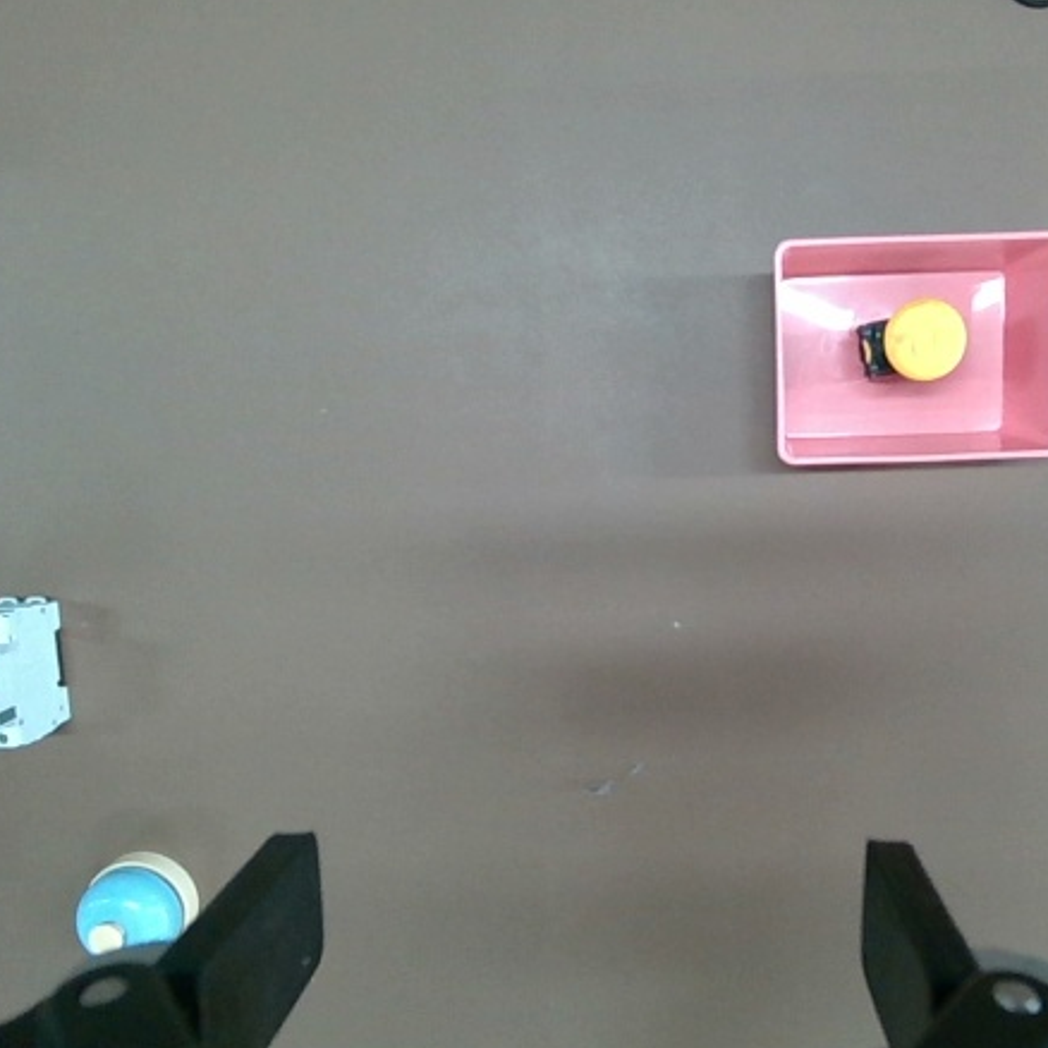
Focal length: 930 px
Which half of the frame is the better place to drop a tool that must not touch the yellow cap at 924,333, left or right?
Answer:
Left.
Would you be wrong to say the yellow cap at 924,333 is in neither the centre nor the right of the picture?
Answer:
Yes.
